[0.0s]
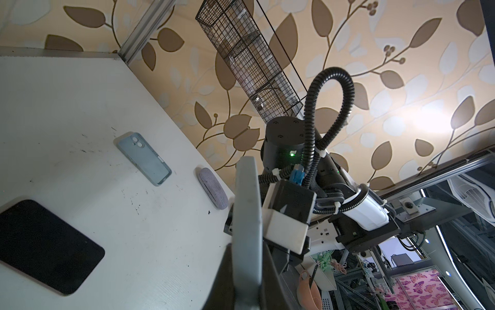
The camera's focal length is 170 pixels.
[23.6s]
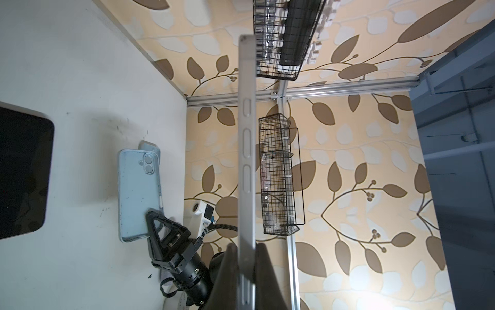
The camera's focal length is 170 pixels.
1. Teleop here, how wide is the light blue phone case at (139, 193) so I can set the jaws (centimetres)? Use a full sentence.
From the image, the width of the light blue phone case at (139, 193) is estimated at 8.0cm.
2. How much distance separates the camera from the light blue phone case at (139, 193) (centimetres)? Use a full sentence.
Relative to the camera, the light blue phone case at (139, 193) sits at a depth of 32.8cm.
